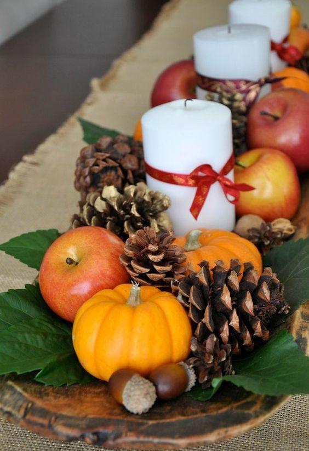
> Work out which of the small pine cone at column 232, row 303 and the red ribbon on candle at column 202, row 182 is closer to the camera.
It looks like the small pine cone is nearer.
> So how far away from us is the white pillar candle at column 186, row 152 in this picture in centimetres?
Somewhere near 74.3 centimeters.
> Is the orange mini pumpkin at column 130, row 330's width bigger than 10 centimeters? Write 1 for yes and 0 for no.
0
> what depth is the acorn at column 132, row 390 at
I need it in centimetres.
57.7 centimeters.
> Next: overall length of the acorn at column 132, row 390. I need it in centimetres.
I'd put the acorn at column 132, row 390 at 3.3 centimeters.
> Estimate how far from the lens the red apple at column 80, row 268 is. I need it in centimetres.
About 66.5 centimeters from the camera.
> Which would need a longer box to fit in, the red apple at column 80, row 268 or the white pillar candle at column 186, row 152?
my pick is the white pillar candle
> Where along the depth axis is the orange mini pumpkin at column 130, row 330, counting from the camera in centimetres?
It's about 60.5 centimeters away.
